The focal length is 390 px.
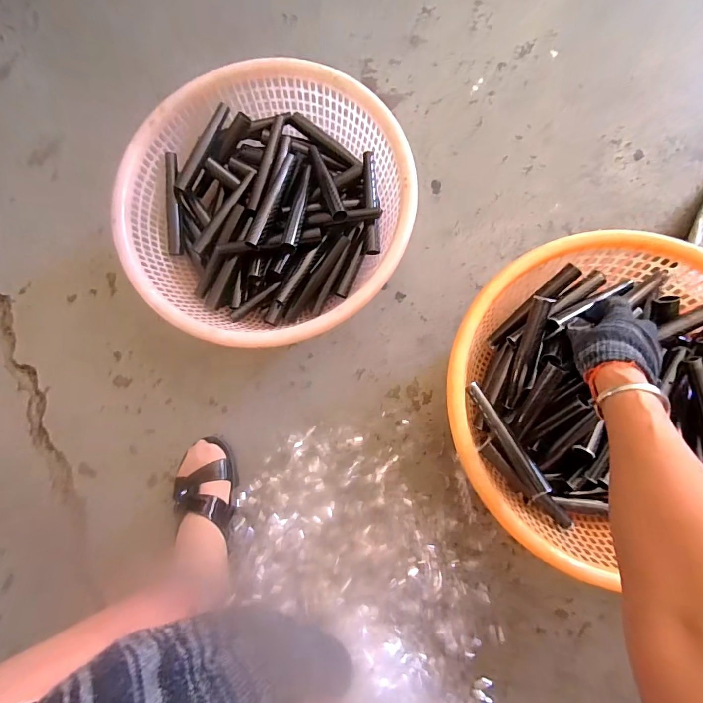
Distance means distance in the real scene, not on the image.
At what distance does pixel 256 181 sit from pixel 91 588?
25.37 inches

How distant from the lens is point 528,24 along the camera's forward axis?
0.678 meters

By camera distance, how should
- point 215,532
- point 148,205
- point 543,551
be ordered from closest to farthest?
1. point 543,551
2. point 215,532
3. point 148,205

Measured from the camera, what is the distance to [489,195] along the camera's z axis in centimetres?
63.7

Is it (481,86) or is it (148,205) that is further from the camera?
(481,86)

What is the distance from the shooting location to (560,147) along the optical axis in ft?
2.096

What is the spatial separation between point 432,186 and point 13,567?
0.875 m

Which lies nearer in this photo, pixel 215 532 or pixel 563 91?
pixel 215 532

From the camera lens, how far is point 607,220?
24.23 inches

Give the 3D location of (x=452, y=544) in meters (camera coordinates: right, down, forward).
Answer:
(0.140, 0.269, 0.542)

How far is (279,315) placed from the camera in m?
0.575

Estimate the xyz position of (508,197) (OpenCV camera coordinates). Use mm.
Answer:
(254, -250, 634)

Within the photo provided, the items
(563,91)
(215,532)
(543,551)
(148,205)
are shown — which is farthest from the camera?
(563,91)

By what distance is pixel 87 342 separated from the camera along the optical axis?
633 mm

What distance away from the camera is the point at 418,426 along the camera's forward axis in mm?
583

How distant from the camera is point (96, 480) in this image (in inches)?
23.63

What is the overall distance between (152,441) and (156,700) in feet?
1.831

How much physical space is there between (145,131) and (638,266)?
27.48 inches

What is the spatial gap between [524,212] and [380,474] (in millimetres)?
470

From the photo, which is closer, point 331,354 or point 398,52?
point 331,354

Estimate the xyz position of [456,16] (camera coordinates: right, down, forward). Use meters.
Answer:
(0.184, -0.589, 0.686)

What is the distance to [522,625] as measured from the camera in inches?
20.83

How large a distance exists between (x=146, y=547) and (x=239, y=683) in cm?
55.7
